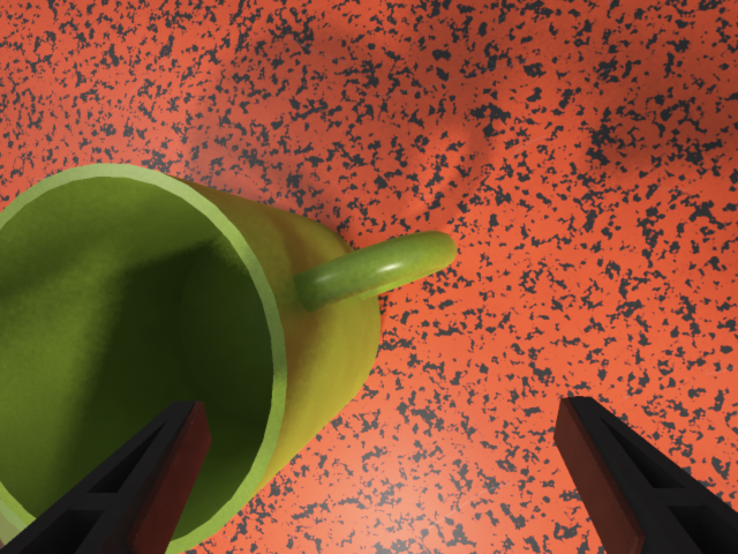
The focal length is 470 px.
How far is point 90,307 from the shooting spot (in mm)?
153

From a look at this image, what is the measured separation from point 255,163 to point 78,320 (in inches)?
3.50

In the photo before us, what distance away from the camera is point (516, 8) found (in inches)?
6.68

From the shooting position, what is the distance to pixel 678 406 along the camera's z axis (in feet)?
0.52

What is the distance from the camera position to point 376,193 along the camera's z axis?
0.18 metres

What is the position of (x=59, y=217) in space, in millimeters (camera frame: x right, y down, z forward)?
(-81, -15, 121)

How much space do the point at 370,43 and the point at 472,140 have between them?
5.6 centimetres

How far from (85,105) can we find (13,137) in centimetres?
4.4

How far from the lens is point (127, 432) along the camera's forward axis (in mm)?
151

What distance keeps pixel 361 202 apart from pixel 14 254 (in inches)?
4.40

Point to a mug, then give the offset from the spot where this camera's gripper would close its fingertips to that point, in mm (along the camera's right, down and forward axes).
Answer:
[177, 328], offset (-84, -4, 112)

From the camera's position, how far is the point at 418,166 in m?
0.18

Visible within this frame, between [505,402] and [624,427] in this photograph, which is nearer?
[624,427]

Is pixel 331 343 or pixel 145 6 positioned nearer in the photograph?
pixel 331 343

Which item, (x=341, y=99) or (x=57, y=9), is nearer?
(x=341, y=99)

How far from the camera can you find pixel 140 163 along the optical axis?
0.682 ft

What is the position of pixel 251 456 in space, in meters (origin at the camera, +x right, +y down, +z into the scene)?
(-0.039, 0.060, 0.156)

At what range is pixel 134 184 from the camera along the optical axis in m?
0.11
